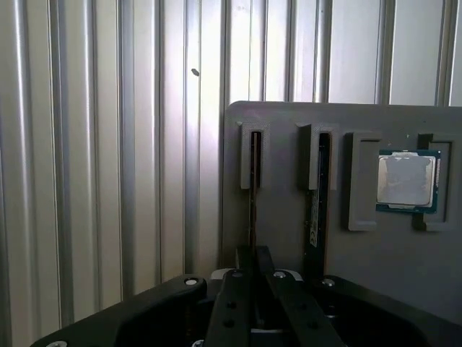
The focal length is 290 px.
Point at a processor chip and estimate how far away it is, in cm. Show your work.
Location: (408, 173)
Edge pixels: (406, 212), (409, 151)
Size in pixels = √((409 − 406)² + (212 − 151)²) = 61 px
Physical size ≈ 3.6 cm
Distance = focal length × physical size ÷ size in pixels = 290 × 3.6 ÷ 61 = 17.1 cm
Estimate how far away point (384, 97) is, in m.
0.177
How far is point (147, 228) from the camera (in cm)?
18.0
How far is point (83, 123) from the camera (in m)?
0.173
